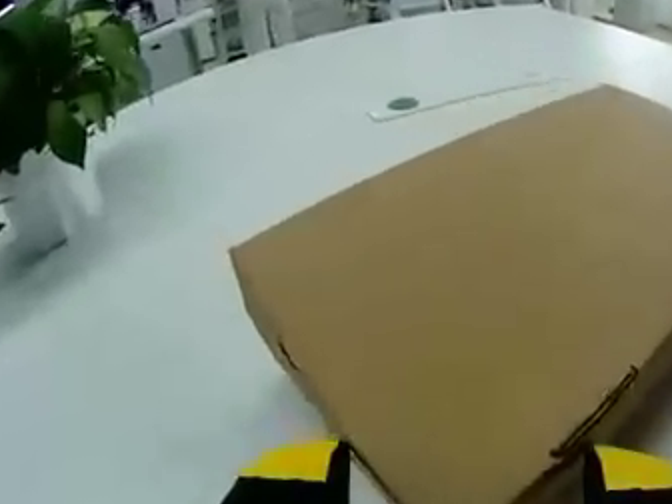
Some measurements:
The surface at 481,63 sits 23.4 inches from the camera.
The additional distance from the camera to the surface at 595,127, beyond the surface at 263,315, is 1.4 inches.
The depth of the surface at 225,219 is 15.6 inches.
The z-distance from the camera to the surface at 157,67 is 101.9 inches.
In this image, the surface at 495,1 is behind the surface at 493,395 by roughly 91.3 inches.
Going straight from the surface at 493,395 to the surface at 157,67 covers 122.9 inches.
